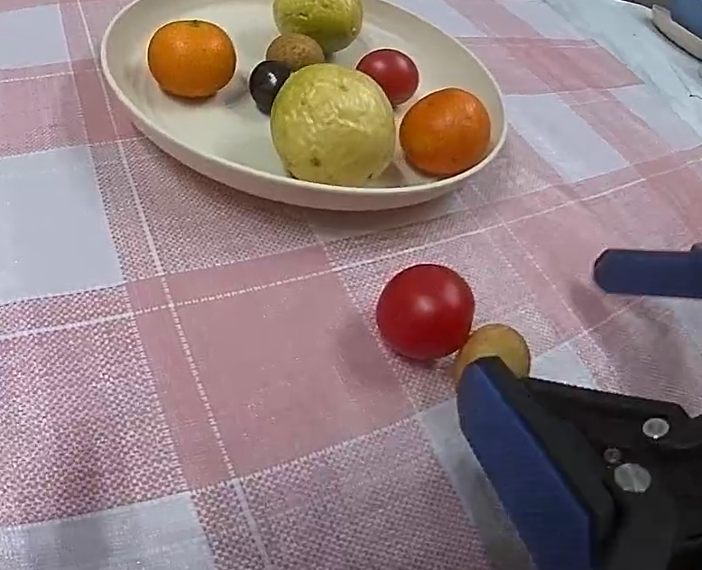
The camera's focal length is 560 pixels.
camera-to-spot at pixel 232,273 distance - 18.8 centimeters
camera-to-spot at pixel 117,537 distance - 12.5 centimeters
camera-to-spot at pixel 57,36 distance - 25.5 centimeters
